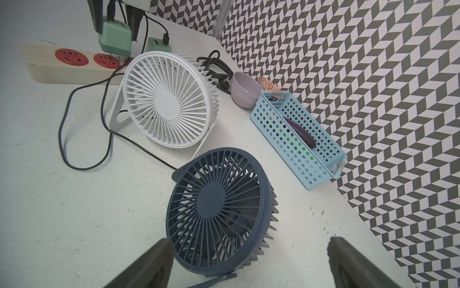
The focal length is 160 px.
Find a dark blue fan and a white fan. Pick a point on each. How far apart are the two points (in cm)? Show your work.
Dark blue fan: pixel (219, 207), depth ~ 17.1 cm
White fan: pixel (166, 99), depth ~ 23.1 cm
Offset in the image plane ~ 14.9 cm
Depth offset = 23.1 - 17.1 = 6.0 cm
Straight-line distance = sqrt(offset in the image plane**2 + depth offset**2) = sqrt(14.9**2 + 6.0**2) = 16.1 cm
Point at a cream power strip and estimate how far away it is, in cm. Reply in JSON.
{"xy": [62, 72], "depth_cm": 25.5}
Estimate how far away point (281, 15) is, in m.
0.579
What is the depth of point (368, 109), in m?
0.459
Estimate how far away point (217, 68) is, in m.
0.612
